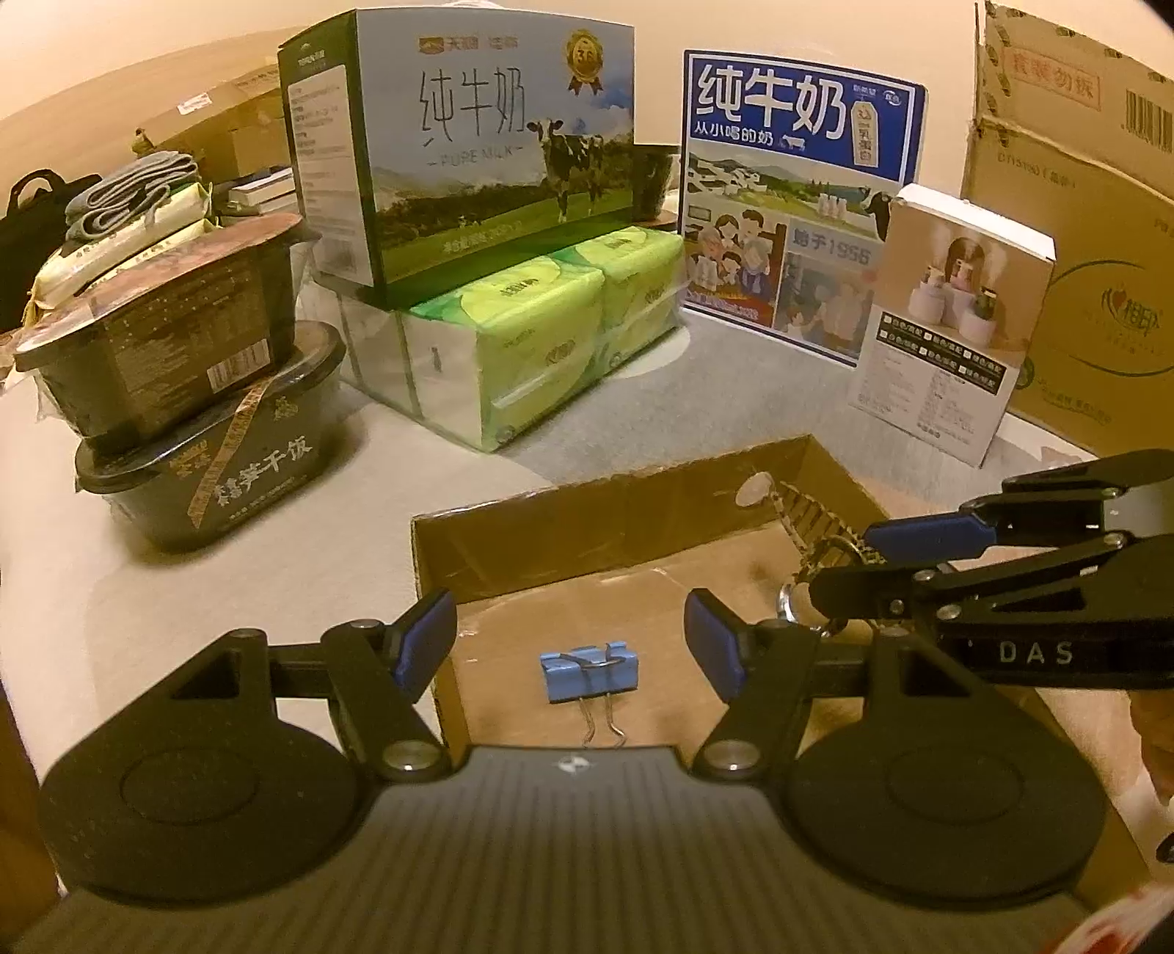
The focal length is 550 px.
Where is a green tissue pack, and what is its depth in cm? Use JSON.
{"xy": [486, 356], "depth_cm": 32.1}
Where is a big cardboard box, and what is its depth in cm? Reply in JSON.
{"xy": [458, 144], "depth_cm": 30.6}
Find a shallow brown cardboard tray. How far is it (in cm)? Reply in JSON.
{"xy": [596, 561], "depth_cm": 27.6}
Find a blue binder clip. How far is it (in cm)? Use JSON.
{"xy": [580, 674], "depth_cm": 22.1}
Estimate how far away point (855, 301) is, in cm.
43.6
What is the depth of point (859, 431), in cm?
38.8
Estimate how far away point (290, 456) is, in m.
0.322
